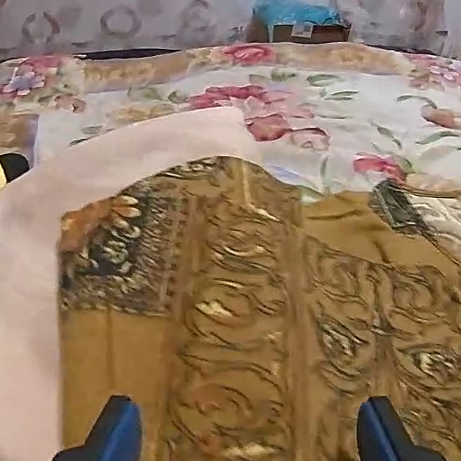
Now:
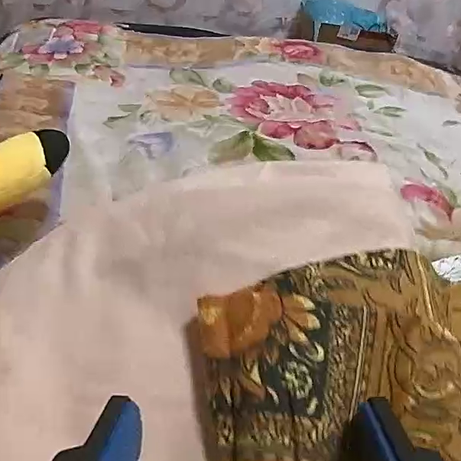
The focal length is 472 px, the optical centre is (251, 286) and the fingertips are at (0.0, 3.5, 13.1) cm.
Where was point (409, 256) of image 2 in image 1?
[231, 161]
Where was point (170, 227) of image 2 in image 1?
[50, 177]
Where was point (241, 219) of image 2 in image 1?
[99, 160]
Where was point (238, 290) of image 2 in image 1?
[87, 205]
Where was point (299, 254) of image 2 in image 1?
[139, 176]
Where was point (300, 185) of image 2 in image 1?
[154, 129]
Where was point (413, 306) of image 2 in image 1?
[227, 193]
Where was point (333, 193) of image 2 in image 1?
[181, 130]
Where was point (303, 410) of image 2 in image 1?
[116, 271]
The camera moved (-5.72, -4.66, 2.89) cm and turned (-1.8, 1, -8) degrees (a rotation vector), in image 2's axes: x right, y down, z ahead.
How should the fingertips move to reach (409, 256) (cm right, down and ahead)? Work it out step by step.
In image 1: (231, 161)
Lens distortion: small
Corrected for the turn = (231, 161) rotated by (1.8, -1, 8) degrees = (241, 143)
Shift in x = 241 - 409 = -168 px
Pixels from centre = 241 - 251 = -10 px
Depth = (focal length * move right - pixels from centre * move ahead) / shift = (472 * (-5.72) - (-10) * 2.89) / (-168) = (-2699.84 - (-28.9)) / (-168) = -2670.94 / (-168) = 15.9 cm
Right of the camera ~ 5.5 cm
Down from the camera ~ -1.0 cm
From the fingertips = (right, down, depth) - fingertips = (5.5, -1.0, 15.9) - (0.0, 3.5, 13.1) = (5.5, -4.5, 2.8) cm
Between the fingers? no
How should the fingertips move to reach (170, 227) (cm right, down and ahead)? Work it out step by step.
In image 1: (50, 177)
Lens distortion: too large to triangulate
Estimated depth ~ 16.6 cm
Right of the camera = (x - centre x) * depth / focal length = (170 - 251) * 16.6 / 472 = -2.8 cm
Down from the camera = (y - centre y) * depth / focal length = (227 - 286) * 16.6 / 472 = -2.1 cm
From the fingertips = (right, down, depth) - fingertips = (-2.8, -2.1, 16.6) - (0.0, 3.5, 13.1) = (-2.8, -5.6, 3.5) cm
Between the fingers? no
